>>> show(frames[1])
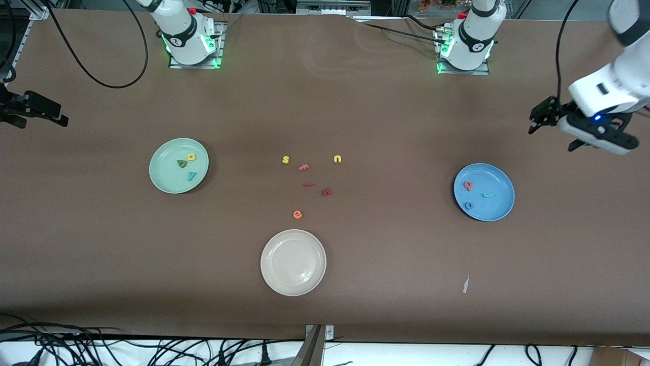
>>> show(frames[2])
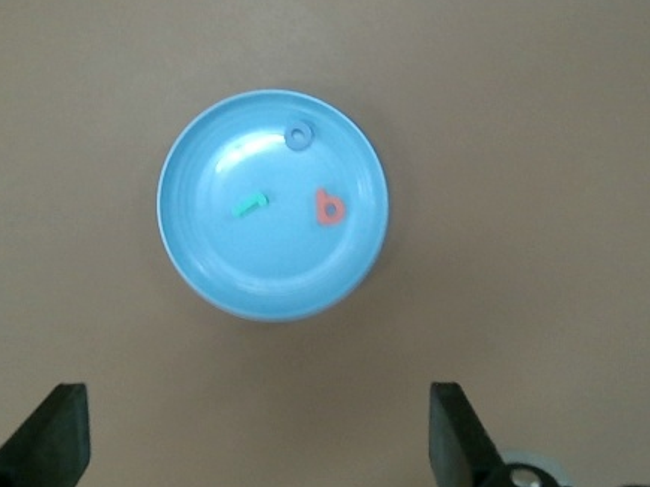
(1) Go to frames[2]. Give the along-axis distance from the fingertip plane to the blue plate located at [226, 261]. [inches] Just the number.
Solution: 13.8
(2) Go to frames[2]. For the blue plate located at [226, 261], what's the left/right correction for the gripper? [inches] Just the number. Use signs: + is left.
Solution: 2.1
